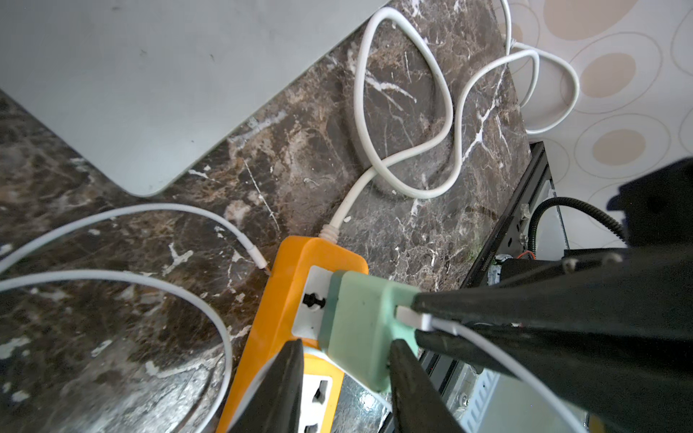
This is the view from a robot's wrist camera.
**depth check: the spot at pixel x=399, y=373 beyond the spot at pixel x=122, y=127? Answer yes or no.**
no

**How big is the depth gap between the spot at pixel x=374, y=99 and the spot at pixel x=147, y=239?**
It's 3.6 inches deeper.

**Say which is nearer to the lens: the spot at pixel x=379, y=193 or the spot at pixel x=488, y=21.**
The spot at pixel x=379, y=193.

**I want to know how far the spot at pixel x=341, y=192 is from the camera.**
Close to 7.1 inches.

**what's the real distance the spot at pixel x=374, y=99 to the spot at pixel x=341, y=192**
Around 3.3 inches.

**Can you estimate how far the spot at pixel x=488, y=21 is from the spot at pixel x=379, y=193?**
Best guess: 13.3 inches.

